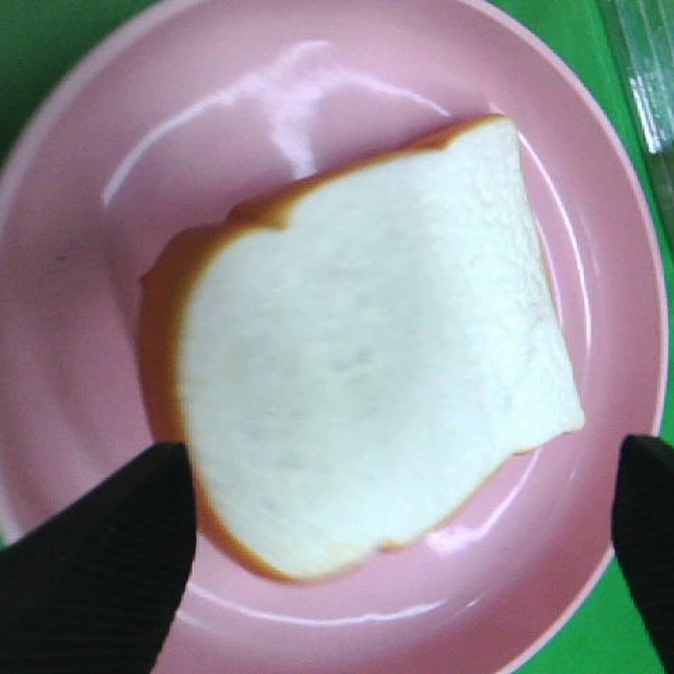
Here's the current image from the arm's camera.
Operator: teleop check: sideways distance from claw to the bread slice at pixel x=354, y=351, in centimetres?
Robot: left: 1.3
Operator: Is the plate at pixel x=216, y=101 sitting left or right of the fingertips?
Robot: left
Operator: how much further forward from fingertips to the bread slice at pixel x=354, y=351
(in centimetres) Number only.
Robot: 7.5
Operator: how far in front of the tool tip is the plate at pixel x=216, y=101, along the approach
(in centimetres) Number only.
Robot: 9.3
